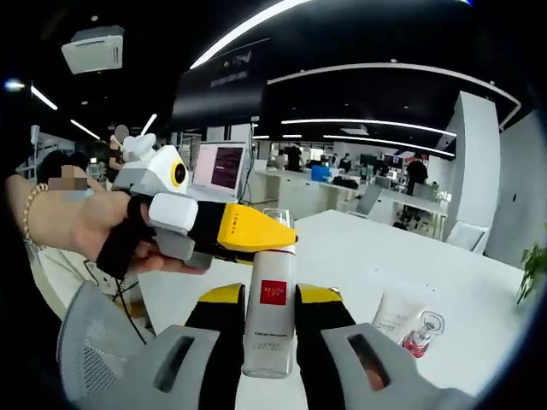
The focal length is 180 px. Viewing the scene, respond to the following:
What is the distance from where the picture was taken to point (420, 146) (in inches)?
157.54

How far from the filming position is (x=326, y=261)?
0.561 metres

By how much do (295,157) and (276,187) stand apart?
108.3cm

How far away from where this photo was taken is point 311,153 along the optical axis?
4873 millimetres

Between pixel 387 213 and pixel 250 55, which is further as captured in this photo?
pixel 387 213

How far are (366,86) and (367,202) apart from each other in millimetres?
2405

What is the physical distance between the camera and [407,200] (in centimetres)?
207.7

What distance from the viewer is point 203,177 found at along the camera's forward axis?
82.2 centimetres

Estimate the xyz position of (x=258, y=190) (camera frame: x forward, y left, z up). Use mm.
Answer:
(3857, 260, 334)

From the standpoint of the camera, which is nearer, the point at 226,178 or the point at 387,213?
the point at 226,178

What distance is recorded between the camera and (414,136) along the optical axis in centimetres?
385.7

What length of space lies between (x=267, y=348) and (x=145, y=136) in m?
0.212

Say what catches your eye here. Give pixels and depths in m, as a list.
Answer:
- open laptop (220, 168): 0.758 m

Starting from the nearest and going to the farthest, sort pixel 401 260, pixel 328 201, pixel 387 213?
1. pixel 401 260
2. pixel 387 213
3. pixel 328 201

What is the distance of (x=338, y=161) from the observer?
4.887 m

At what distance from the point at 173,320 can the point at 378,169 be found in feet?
17.612

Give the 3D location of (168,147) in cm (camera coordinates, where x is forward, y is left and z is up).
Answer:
(16.1, 10.7, 6.1)

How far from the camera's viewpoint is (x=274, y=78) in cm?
286.2
